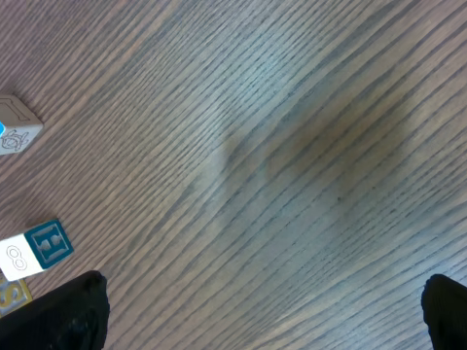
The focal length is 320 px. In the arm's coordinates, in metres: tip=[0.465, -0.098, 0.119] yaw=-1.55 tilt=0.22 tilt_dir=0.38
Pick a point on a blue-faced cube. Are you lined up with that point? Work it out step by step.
Blue-faced cube: pixel (1, 124)
Spot straight below the gripper: (288, 184)
Error right in the image ~ -0.185 m
Error up in the image ~ 0.041 m
Image right, in the arm's axes = (cos(yaw), sin(yaw)) = (cos(-1.55), sin(-1.55)) = (0.021, -1.000)
Image up, in the arm's axes = (-sin(yaw), cos(yaw)) = (1.000, 0.021)
Move = error right * image right + error up * image up = -0.185 * (0.021, -1.000) + 0.041 * (1.000, 0.021) = (0.037, 0.186) m
New position = tip + move = (0.465, -0.098) + (0.037, 0.186) = (0.502, 0.088) m
Distance to move = sqrt(0.037**2 + 0.186**2) = 0.190 m
Lined up (within 0.02 m)? 0.190 >= 0.02, so no
